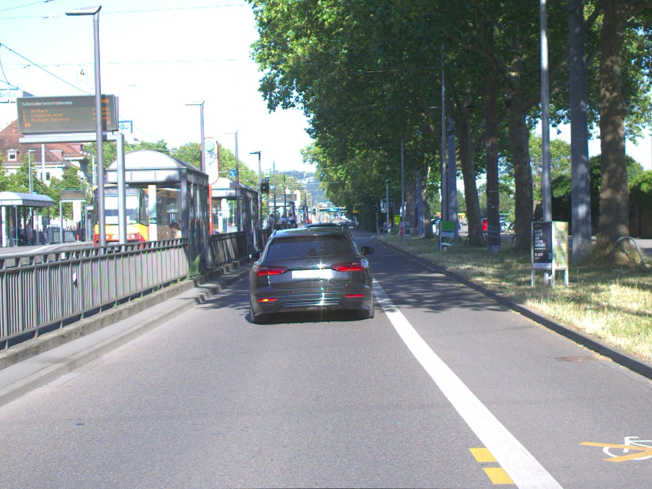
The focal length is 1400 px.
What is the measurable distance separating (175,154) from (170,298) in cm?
715

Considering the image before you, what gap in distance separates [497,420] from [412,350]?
5.79m

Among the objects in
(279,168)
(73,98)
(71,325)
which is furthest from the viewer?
(279,168)

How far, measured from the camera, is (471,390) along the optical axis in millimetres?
12523

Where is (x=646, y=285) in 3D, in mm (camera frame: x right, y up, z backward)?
(5707, -715, -24805)

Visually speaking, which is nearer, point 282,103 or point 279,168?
point 282,103

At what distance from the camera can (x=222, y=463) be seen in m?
8.96

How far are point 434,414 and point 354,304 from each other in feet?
29.0

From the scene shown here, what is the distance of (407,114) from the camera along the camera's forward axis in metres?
71.8

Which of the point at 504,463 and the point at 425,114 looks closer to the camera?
the point at 504,463

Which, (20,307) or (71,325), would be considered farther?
(71,325)

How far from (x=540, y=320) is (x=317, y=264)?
131 inches

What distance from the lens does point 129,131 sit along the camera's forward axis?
77.5 ft

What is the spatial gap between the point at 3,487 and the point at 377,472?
223 cm

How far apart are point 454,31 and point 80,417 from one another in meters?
36.7

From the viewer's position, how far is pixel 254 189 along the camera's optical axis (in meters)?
52.8

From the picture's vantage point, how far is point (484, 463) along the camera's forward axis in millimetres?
8818

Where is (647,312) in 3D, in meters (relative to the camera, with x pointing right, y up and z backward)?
(4.56, -0.96, -19.75)

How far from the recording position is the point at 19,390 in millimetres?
12286

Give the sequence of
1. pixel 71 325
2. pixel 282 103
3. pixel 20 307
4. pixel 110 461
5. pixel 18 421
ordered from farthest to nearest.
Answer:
pixel 282 103 → pixel 71 325 → pixel 20 307 → pixel 18 421 → pixel 110 461

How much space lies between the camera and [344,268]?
19.9 metres

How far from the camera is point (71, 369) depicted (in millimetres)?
14124

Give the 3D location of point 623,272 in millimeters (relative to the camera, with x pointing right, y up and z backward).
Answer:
(6451, -595, -30227)
